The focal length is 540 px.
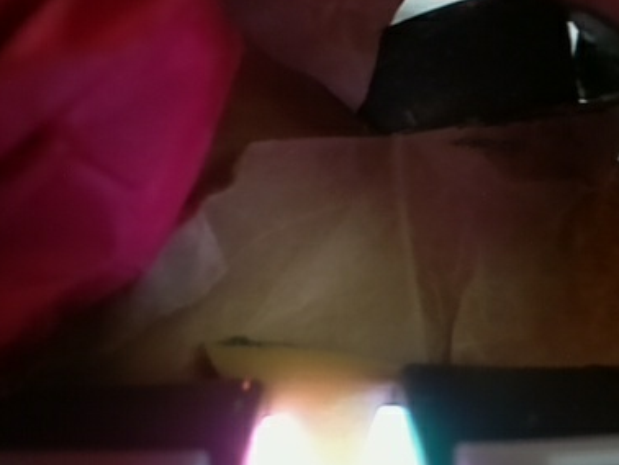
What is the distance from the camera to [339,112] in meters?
0.082

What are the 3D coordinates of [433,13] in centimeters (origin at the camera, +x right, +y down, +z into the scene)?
(1.8, -3.2, 7.7)

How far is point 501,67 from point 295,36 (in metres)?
0.030

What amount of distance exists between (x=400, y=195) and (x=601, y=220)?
0.098 feet

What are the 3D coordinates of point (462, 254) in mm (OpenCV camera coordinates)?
(24, 3, 83)

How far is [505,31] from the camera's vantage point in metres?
0.075

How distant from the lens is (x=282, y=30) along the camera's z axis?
0.249 feet

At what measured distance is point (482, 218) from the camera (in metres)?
0.082

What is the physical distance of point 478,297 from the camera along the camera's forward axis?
3.27 inches

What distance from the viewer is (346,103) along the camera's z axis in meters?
0.082

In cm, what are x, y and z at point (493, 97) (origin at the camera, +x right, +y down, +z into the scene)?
(2.7, -2.0, 7.8)

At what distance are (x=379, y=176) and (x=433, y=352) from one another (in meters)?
0.029

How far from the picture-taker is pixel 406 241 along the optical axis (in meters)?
0.085

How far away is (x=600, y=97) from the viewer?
0.237 ft

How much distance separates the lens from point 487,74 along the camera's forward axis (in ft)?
0.252

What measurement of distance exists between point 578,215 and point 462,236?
0.056 feet
